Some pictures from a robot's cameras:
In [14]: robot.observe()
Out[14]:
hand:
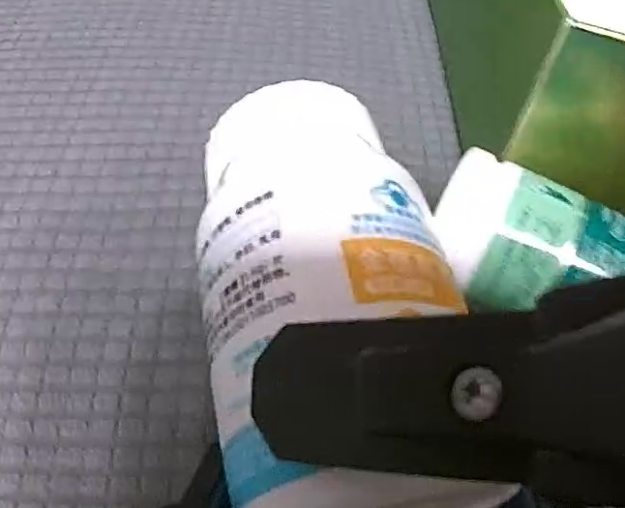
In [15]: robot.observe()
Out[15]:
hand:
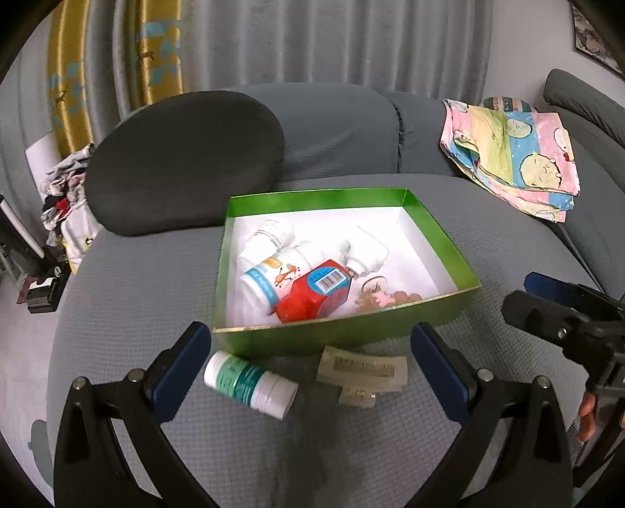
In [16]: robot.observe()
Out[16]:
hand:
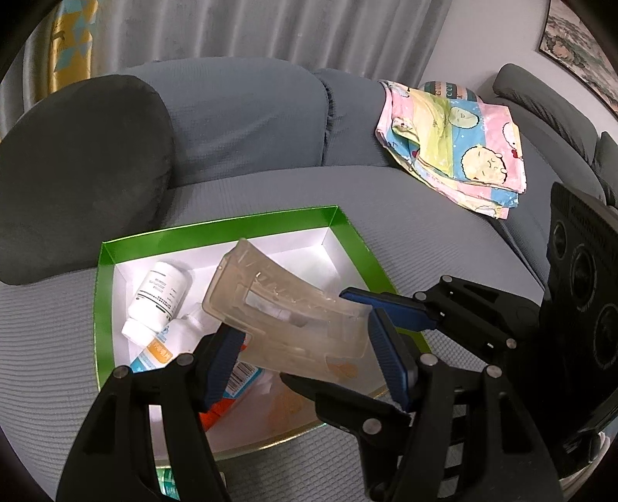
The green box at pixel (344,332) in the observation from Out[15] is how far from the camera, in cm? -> ~20.7 centimetres
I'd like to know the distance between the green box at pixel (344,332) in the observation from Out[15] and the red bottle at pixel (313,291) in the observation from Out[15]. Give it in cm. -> ~5.0 centimetres
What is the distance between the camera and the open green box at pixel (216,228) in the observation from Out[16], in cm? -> ~22.2 centimetres
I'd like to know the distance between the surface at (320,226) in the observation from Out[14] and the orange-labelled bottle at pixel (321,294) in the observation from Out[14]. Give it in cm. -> ~1.3 centimetres
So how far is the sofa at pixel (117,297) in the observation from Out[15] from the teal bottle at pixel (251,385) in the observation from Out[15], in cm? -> ~24.4 centimetres
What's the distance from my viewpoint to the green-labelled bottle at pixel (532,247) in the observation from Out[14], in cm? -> ~12.3 centimetres
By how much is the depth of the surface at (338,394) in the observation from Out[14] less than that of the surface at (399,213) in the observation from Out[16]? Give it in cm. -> 37.6 centimetres
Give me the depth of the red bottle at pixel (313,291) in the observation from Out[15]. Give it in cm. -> ~23.0 centimetres
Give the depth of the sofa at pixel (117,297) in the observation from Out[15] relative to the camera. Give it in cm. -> ~25.2 centimetres
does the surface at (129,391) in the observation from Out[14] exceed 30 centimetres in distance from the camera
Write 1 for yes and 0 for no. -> 0
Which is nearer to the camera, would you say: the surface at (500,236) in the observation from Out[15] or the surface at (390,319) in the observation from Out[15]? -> the surface at (390,319) in the observation from Out[15]
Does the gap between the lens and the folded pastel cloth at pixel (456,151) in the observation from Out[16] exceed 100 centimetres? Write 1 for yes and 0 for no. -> 0
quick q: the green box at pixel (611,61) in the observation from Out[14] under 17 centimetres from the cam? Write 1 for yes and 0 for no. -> 1
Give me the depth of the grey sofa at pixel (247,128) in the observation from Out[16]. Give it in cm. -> ~39.1 centimetres
